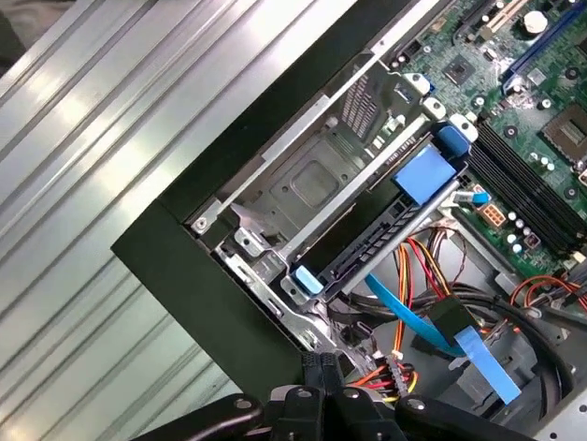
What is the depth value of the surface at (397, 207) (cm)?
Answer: 19.8 cm
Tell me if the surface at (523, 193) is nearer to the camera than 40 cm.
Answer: yes
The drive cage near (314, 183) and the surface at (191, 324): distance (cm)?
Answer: 20.0 cm
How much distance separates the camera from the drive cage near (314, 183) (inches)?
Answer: 13.7 in
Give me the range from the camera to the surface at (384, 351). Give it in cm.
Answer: 34.2 cm
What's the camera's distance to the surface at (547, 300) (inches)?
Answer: 12.0 in
